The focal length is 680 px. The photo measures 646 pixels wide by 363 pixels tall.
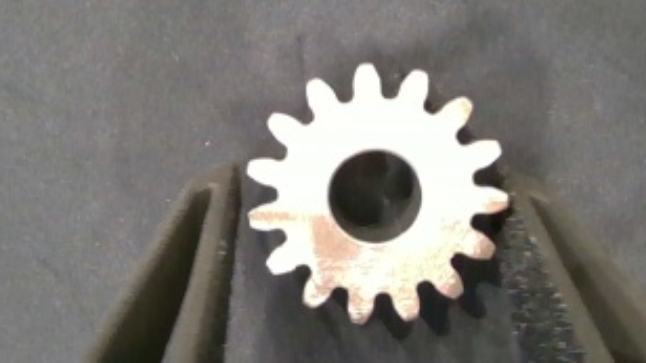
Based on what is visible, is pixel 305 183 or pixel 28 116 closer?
pixel 305 183

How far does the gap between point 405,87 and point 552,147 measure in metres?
0.04

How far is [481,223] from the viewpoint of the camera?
0.13 meters

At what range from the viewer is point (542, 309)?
97mm

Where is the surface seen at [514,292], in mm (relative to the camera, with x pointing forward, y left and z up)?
(114, -32, -19)

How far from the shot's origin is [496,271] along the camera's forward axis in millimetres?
135

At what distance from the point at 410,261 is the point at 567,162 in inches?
1.61

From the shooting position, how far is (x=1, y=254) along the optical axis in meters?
0.14

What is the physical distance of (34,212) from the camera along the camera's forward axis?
0.451 ft

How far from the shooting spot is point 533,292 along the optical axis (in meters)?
0.10

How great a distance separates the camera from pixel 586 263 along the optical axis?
0.10m

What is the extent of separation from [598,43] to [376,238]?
0.188 ft

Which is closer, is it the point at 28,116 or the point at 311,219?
the point at 311,219

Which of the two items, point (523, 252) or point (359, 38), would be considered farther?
point (359, 38)

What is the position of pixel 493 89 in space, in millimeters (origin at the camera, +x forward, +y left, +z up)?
(132, -33, 18)

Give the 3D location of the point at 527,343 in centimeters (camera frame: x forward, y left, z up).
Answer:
(10.5, -3.2, -2.5)

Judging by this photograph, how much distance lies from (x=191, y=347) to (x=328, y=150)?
46mm

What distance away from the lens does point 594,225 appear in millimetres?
134

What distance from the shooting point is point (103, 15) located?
13.3cm

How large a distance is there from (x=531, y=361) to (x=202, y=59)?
0.266 feet
